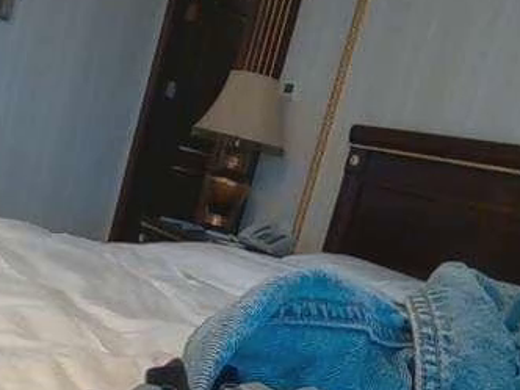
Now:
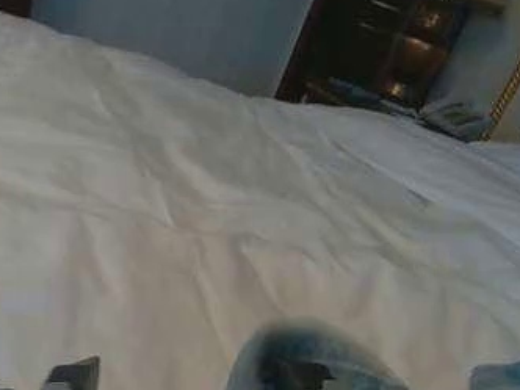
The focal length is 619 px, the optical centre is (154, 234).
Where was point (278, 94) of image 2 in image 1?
[112, 235]
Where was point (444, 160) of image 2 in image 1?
[271, 275]
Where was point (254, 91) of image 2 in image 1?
[90, 234]
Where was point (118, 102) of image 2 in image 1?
[19, 264]
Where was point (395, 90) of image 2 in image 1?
[214, 220]
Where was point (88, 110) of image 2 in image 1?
[4, 275]
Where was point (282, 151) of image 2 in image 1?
[151, 286]
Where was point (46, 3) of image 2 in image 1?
out of view
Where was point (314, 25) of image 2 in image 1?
[134, 172]
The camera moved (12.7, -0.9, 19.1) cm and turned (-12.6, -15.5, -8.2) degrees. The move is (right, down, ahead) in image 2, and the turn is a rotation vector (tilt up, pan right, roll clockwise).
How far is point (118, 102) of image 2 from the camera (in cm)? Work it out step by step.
In image 1: (19, 264)
Lens distortion: small
Without the rotation = (19, 264) rotated by (12.6, 15.5, 8.2) degrees = (195, 120)
Parallax in x = 195 - 118 = 77 px
Pixels from centre = 195 - 154 = 41 px
Depth = (focal length * move right - pixels from centre * move ahead) / parallax = (619 * 12.7 - 41 * 19.1) / 77 = (7861.3 - 783.1) / 77 = 7078.2 / 77 = 91.9 cm
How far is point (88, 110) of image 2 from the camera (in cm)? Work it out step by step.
In image 1: (4, 275)
Lens distortion: small
Without the rotation = (4, 275) rotated by (12.6, 15.5, 8.2) degrees = (179, 129)
Parallax in x = 179 - 88 = 91 px
Pixels from centre = 179 - 154 = 25 px
Depth = (focal length * move right - pixels from centre * move ahead) / parallax = (619 * 12.7 - 25 * 19.1) / 91 = (7861.3 - 477.5) / 91 = 7383.8 / 91 = 81.1 cm
